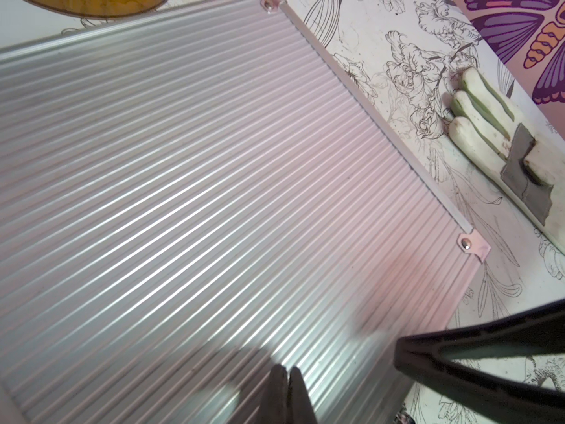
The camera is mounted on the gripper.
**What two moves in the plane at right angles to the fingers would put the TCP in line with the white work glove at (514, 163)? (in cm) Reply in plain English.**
26.1 centimetres to the right and 1.6 centimetres up in the tool frame.

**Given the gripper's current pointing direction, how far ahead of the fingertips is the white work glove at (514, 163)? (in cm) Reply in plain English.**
24.2 centimetres forward.

